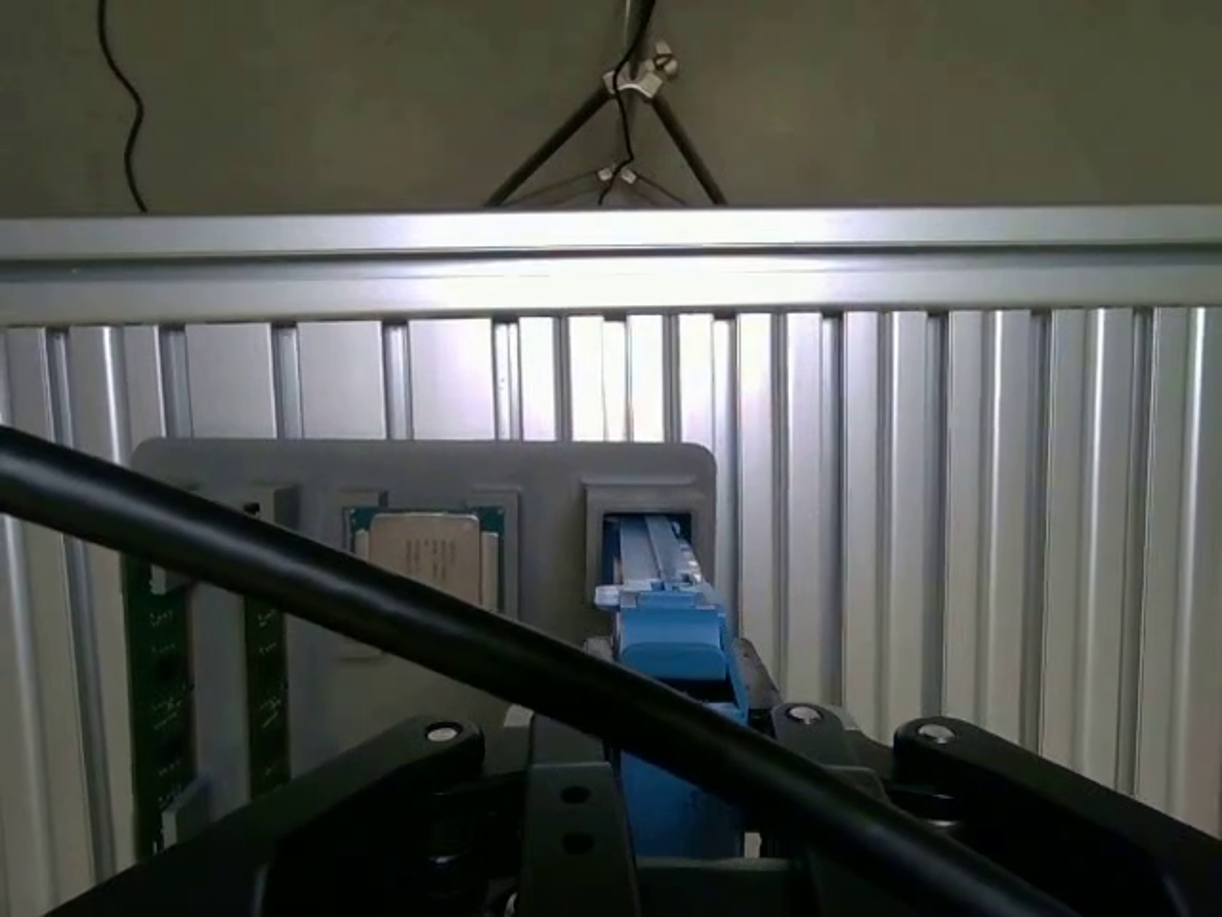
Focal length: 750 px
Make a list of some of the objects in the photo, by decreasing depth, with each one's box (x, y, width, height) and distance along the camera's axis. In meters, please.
- black tripod: [485, 42, 242, 164], 0.715 m
- green RAM module: [242, 598, 48, 201], 0.263 m
- green RAM module: [122, 558, 73, 302], 0.252 m

